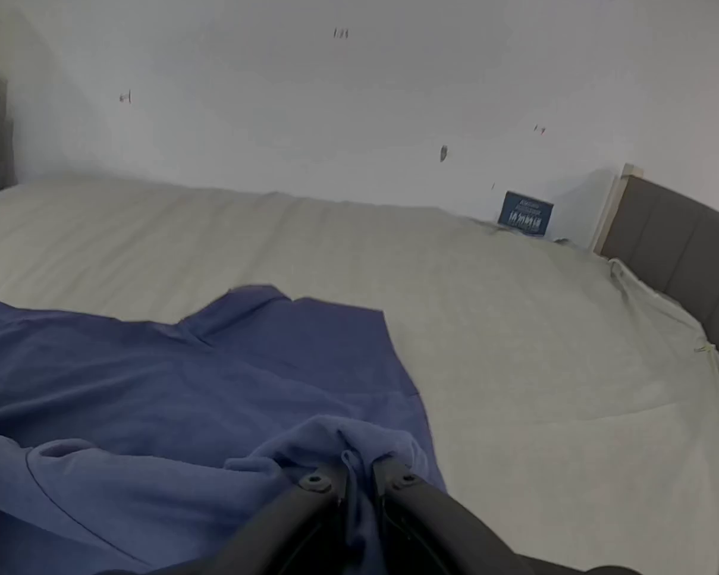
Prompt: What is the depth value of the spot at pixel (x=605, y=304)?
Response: Looks like 54.0 cm.

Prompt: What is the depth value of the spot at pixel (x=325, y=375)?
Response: Looks like 26.9 cm.

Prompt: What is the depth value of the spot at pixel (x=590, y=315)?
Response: Looks like 49.0 cm.

